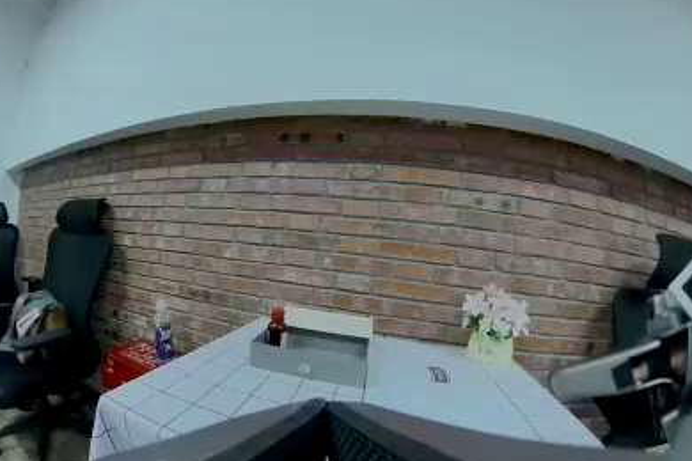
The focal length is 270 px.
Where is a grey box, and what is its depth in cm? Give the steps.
Location: (309, 355)
Edge pixels: (250, 345), (366, 363)
Span in pixels = √((366 - 250)² + (363 - 345)²) = 117 px
Actual span ≈ 23.2 cm
Distance = focal length × actual span / span in pixels = 270 × 23.2 / 117 = 53.5 cm
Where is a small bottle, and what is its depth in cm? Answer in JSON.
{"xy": [279, 332], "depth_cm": 58.6}
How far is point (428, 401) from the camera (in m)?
0.45
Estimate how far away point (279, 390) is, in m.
0.46
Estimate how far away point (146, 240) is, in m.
1.05
